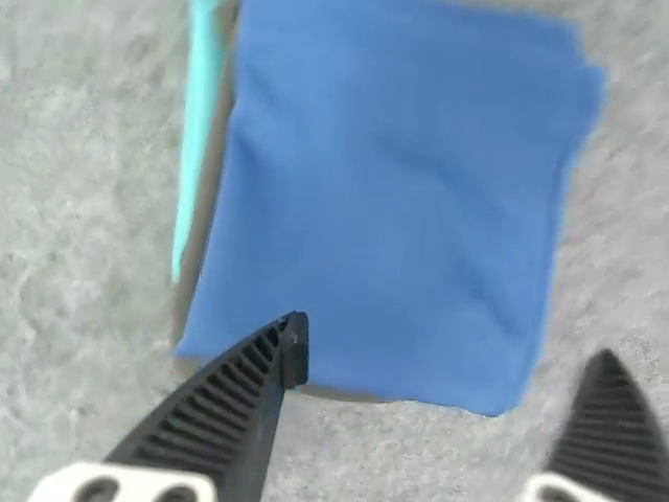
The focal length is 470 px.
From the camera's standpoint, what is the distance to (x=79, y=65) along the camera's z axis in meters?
0.221

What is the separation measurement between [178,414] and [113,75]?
19.0 cm

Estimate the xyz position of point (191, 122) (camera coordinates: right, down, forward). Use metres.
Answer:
(-0.072, -0.060, 0.221)

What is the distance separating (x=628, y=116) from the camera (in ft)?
0.845

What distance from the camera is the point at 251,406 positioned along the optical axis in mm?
97

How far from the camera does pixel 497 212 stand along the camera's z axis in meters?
0.219

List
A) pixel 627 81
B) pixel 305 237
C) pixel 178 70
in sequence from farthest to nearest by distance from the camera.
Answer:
1. pixel 627 81
2. pixel 178 70
3. pixel 305 237

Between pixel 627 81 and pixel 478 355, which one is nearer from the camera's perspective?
pixel 478 355

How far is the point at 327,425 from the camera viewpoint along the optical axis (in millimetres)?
273

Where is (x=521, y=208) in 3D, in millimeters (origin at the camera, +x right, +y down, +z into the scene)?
(83, -20, 221)

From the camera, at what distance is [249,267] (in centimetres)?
19.7

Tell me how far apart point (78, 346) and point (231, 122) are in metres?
0.147

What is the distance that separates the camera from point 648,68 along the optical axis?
0.832 feet

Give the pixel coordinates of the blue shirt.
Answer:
[397, 188]

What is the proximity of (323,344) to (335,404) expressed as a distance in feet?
0.271

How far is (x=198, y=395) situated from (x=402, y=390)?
0.132 metres

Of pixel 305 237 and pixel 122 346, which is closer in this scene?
pixel 305 237

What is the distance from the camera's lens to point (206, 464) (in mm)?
80
